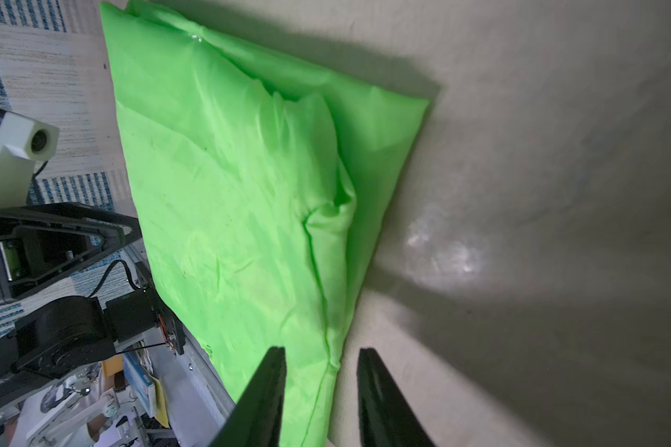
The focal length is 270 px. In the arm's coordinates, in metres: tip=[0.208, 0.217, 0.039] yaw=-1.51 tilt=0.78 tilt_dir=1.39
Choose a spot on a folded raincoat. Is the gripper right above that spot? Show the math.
Folded raincoat: at (241, 184)
Spot straight below the gripper: (372, 322)
Gap right in the picture ≈ -0.045 m
Gap up in the picture ≈ 0.055 m
Picture right, in the arm's axes = (cos(yaw), sin(yaw)) = (cos(-1.51), sin(-1.51)) = (0.061, -0.998)
Picture up, in the arm's axes = (-sin(yaw), cos(yaw)) = (0.998, 0.061)
Move = gap right * picture right + gap up * picture up = -0.045 * (0.061, -0.998) + 0.055 * (0.998, 0.061) = (0.052, 0.048) m
Target = tip + move = (0.208, 0.217) + (0.052, 0.048) = (0.260, 0.265) m
Distance to move = sqrt(0.052^2 + 0.048^2) = 0.071 m
Lined up (within 0.02 m)? 0.071 >= 0.02, so no
